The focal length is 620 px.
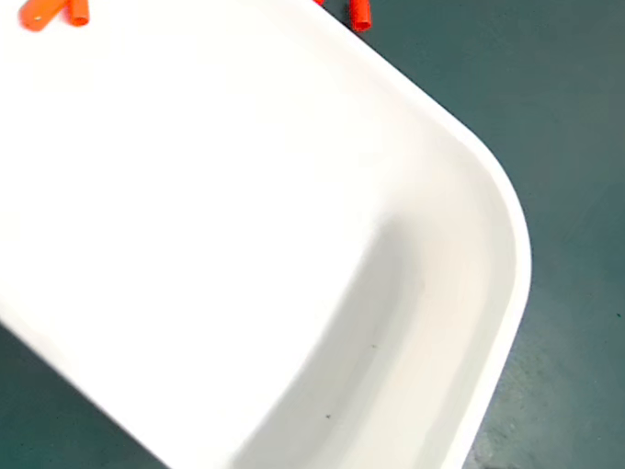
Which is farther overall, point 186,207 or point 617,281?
point 617,281

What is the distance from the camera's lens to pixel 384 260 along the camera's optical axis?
0.992ft

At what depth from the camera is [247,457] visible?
0.842ft

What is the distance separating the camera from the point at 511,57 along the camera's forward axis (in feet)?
1.235

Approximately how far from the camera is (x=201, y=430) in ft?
0.821

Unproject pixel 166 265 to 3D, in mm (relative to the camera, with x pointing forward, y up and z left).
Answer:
(259, -12, 63)

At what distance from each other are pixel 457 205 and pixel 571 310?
0.355 feet

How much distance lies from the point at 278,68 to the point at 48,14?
107 mm

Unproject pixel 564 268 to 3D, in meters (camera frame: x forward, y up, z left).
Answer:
(0.353, -0.014, -0.123)

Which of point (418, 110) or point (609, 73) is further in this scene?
point (609, 73)

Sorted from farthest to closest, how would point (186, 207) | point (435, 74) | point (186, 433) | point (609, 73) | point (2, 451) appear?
point (609, 73), point (435, 74), point (186, 207), point (186, 433), point (2, 451)

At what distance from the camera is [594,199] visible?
0.373 m

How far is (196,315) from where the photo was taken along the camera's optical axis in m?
0.260

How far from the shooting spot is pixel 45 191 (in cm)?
24.4

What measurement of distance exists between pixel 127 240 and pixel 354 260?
4.16 inches

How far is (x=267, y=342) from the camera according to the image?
0.271 meters

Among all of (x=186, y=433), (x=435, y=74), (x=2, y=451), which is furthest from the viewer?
(x=435, y=74)

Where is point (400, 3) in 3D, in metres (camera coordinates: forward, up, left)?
(0.353, 0.123, -0.046)

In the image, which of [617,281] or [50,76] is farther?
[617,281]

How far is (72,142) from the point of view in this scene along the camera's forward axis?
25.3cm

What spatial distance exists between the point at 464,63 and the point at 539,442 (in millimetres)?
182

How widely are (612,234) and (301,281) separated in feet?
0.610

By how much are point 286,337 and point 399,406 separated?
50 millimetres
